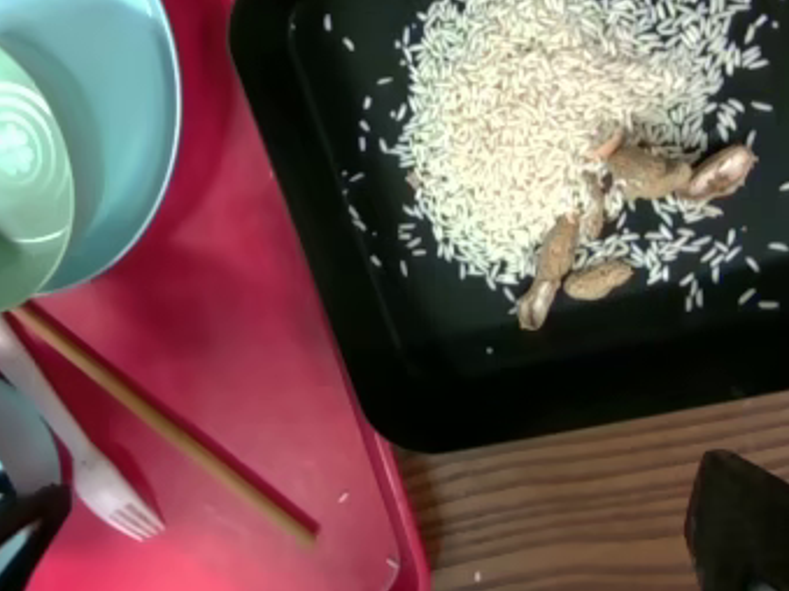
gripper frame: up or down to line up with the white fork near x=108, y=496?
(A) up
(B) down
(B) down
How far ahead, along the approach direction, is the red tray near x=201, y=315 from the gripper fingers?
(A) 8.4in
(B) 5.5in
(A) 8.4in
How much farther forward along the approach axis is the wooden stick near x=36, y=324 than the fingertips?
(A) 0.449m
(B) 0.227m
(B) 0.227m
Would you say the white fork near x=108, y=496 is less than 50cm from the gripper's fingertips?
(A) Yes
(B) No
(A) Yes
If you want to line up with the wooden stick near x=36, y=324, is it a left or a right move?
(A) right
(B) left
(B) left
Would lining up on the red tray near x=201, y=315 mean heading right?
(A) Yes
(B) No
(B) No
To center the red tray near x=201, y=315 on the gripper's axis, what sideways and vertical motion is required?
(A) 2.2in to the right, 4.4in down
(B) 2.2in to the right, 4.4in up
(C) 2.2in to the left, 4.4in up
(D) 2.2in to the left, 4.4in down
(D) 2.2in to the left, 4.4in down
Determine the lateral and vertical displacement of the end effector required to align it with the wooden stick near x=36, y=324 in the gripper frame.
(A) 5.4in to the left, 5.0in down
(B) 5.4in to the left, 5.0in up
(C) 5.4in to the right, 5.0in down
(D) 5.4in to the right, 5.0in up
(A) 5.4in to the left, 5.0in down
